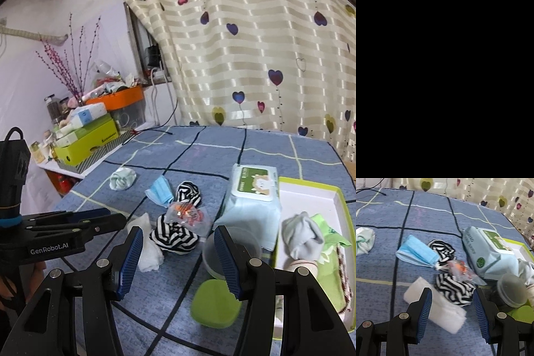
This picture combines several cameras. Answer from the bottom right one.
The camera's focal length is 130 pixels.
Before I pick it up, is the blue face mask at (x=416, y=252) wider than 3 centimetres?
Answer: Yep
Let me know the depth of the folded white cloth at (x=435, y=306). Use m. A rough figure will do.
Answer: 0.19 metres
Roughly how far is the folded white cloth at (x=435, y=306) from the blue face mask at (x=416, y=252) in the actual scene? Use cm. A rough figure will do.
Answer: 11 centimetres
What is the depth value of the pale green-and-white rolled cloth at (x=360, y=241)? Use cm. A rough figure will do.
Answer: 20 centimetres
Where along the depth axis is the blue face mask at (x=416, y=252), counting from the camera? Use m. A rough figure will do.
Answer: 0.24 metres
